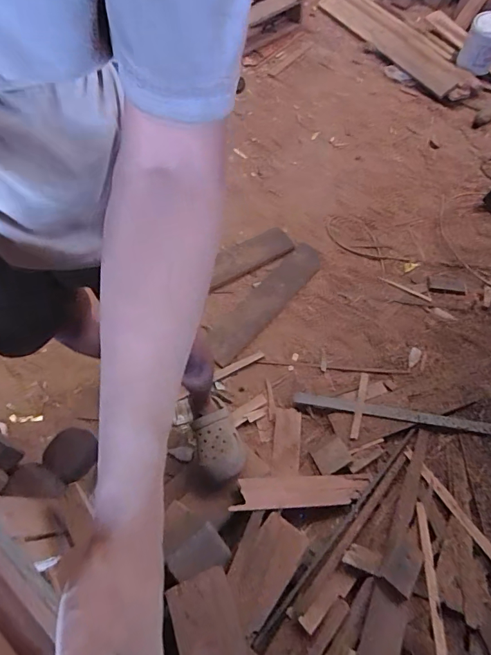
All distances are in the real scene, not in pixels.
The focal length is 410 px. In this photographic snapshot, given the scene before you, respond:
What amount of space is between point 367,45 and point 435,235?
1.47m

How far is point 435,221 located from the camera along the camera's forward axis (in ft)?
5.41

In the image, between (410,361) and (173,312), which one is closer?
(173,312)

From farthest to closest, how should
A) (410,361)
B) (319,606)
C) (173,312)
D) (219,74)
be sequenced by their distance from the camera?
(410,361)
(319,606)
(173,312)
(219,74)

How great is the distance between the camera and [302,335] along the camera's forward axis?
136.3 cm

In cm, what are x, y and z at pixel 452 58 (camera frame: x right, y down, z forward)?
(112.2, -146.0, 211.2)

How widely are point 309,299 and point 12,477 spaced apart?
3.270ft

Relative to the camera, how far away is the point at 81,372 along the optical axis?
1305 millimetres

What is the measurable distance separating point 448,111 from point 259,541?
210.1cm

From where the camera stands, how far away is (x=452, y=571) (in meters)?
1.01

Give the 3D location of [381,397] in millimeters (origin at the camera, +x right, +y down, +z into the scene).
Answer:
(420, 213, 1264)

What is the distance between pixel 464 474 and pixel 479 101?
1802 mm

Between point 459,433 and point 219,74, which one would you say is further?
point 459,433

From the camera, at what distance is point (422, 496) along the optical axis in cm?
112.5

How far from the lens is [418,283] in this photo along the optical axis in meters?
1.48

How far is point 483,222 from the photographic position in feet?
5.24

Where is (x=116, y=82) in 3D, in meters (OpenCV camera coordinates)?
(-0.134, -0.257, 0.421)

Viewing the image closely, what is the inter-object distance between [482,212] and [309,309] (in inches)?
32.91

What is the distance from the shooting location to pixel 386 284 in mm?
1458

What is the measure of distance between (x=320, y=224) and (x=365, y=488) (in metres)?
1.00

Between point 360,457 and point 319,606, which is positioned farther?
point 360,457

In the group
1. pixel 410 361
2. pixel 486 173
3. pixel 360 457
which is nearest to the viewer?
pixel 360 457

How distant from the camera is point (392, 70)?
2.11 m
